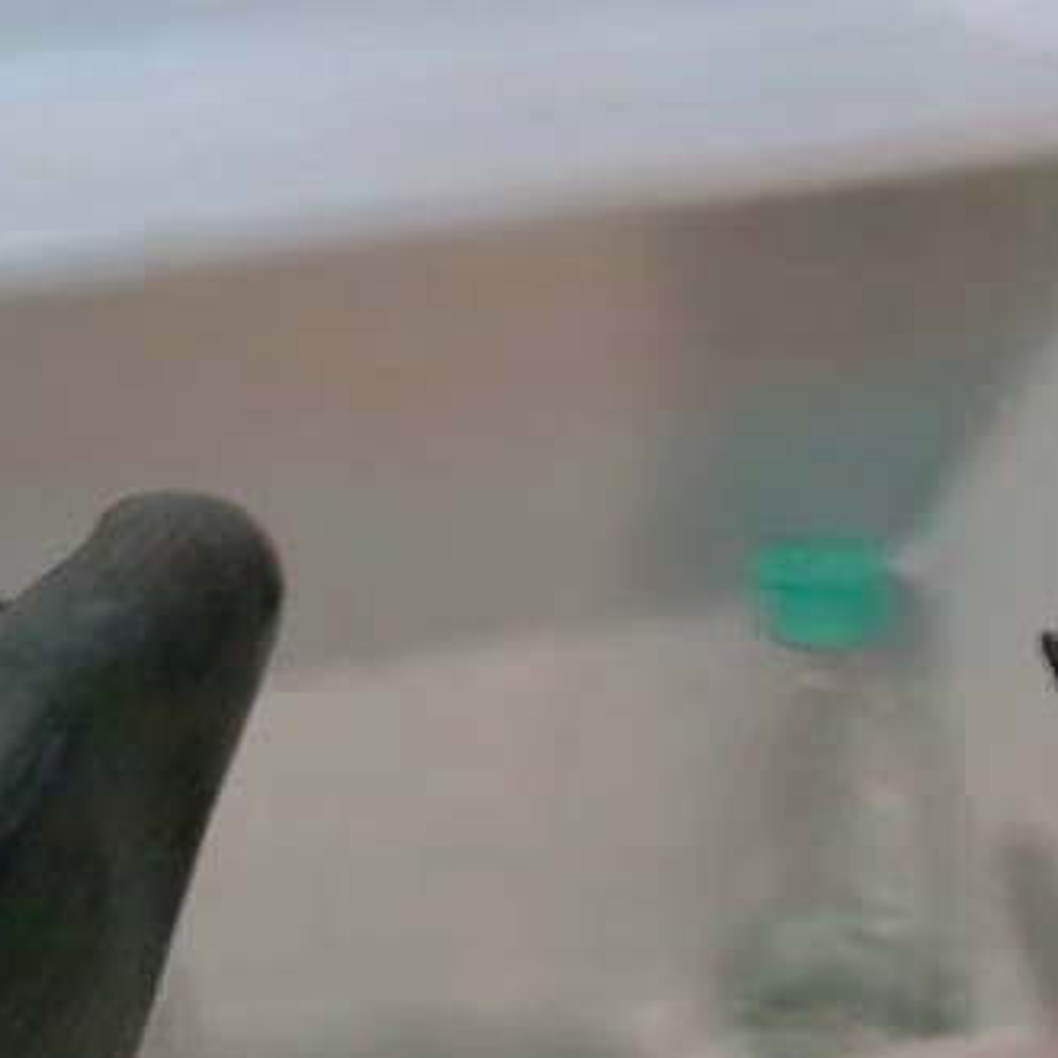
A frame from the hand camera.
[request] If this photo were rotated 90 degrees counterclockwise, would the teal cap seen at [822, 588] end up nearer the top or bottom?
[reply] top
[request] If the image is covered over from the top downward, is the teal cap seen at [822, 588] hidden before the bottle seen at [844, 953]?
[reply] yes
